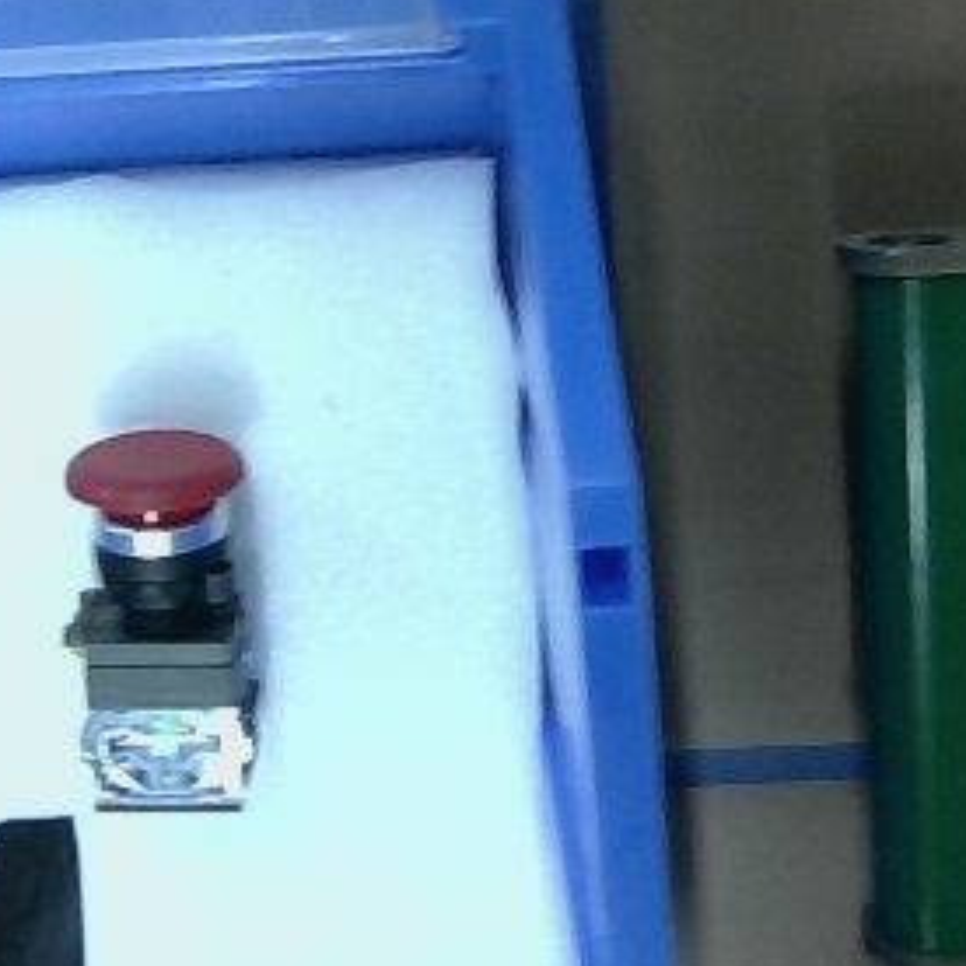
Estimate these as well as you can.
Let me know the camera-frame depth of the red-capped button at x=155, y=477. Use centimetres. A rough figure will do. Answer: 35 centimetres
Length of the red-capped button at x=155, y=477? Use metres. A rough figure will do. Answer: 0.04 metres
